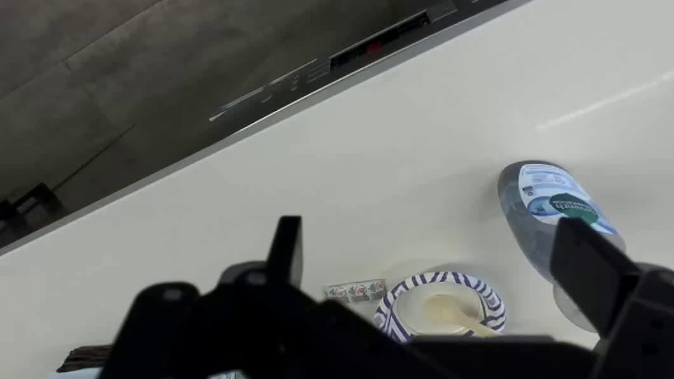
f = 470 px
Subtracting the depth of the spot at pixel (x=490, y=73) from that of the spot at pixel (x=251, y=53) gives 899 mm.
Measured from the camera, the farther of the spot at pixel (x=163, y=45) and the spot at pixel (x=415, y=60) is the spot at pixel (x=163, y=45).
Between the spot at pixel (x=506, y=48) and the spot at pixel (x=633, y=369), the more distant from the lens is the spot at pixel (x=506, y=48).
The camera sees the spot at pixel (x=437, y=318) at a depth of 568 mm.
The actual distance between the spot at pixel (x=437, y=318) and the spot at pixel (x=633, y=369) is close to 514 mm.
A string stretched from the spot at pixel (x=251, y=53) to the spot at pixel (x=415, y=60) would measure 988 mm.
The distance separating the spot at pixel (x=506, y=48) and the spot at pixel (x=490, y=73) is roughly 26 mm.
